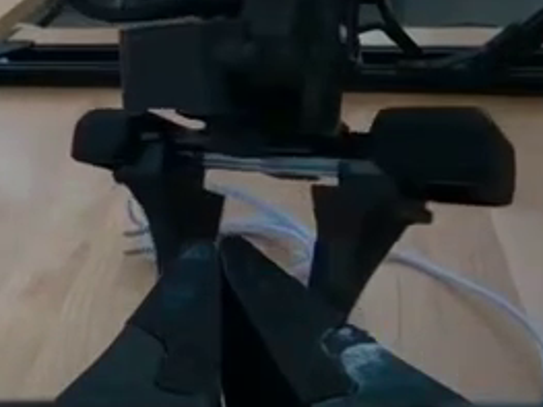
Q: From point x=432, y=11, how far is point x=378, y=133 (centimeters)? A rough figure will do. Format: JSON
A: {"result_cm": 287}
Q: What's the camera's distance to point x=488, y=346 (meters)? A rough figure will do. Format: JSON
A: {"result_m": 0.37}
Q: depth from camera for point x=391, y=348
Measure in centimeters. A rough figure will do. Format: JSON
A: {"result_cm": 37}
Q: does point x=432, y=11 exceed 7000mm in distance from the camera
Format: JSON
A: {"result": false}
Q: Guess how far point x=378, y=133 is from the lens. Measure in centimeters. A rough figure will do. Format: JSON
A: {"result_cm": 24}
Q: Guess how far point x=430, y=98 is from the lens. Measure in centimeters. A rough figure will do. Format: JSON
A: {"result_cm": 63}
